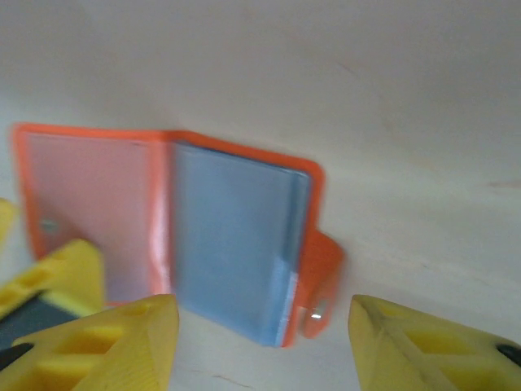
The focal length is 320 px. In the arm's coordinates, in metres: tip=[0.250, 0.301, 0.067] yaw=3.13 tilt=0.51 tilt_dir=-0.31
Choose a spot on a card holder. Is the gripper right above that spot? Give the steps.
Card holder: at (232, 245)
Going straight down, the gripper lands at: (320, 240)
Gap right in the picture ≈ -0.042 m
Gap up in the picture ≈ -0.011 m
Picture right, in the arm's axes = (cos(yaw), sin(yaw)) = (cos(3.13), sin(3.13)) = (-1.000, 0.012)
Picture up, in the arm's axes = (-sin(yaw), cos(yaw)) = (-0.012, -1.000)
Move = gap right × picture right + gap up × picture up = -0.042 × (-1.000, 0.012) + (-0.011) × (-0.012, -1.000) = (0.042, 0.010) m
Goal = tip + move = (0.250, 0.301) + (0.042, 0.010) = (0.292, 0.311) m
Length of the move = √(0.042² + 0.010²) = 0.043 m
Lined up (within 0.02 m)? 0.043 ≥ 0.02, so no
